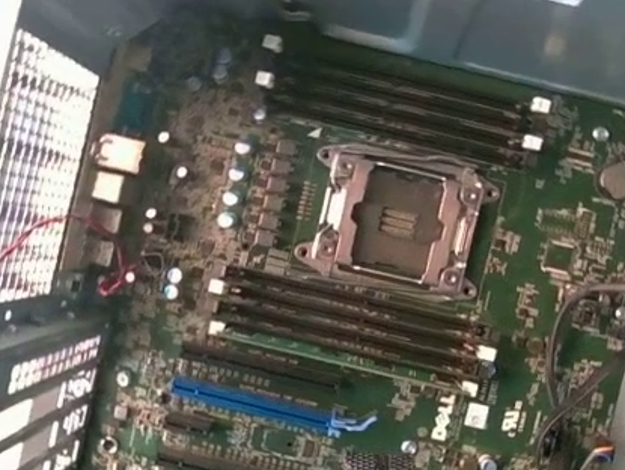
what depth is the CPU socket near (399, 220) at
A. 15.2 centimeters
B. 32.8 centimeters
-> B
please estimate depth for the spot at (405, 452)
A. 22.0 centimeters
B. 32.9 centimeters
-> B
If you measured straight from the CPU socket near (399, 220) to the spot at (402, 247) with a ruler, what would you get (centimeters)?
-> 1.5 centimeters
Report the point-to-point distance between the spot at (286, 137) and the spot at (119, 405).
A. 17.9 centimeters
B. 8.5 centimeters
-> A
